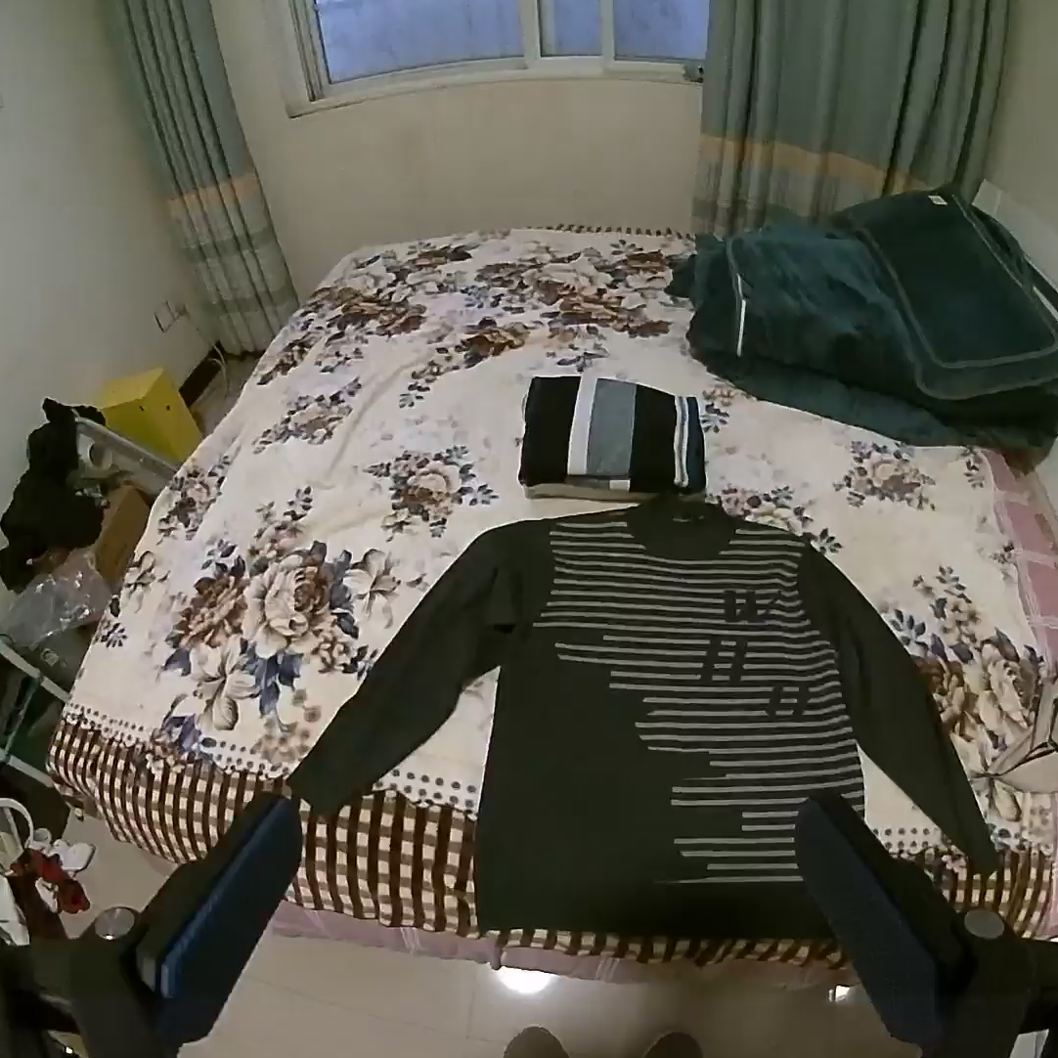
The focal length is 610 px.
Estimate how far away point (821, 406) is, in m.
1.010
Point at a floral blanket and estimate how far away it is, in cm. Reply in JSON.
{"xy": [364, 457], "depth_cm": 100.4}
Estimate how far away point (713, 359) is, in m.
1.075
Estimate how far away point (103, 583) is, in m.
1.266
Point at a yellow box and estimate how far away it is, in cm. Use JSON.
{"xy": [141, 408], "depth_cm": 144.4}
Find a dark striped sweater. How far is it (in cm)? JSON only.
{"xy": [695, 678], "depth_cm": 76.7}
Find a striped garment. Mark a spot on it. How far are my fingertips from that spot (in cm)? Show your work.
Where the fingertips would meet: pixel (548, 775), depth ≈ 13.1 cm
Striped garment: pixel (597, 439), depth ≈ 88.0 cm
Forward = object depth − fingertip depth = 88.0 − 13.1 = 74.9 cm
Right of the fingertips ≈ 7.2 cm
Down from the fingertips ≈ -30.2 cm
Total distance = √(forward² + right² + down²) = √(74.9² + 7.2² + (-30.2)²) = 81.1 cm
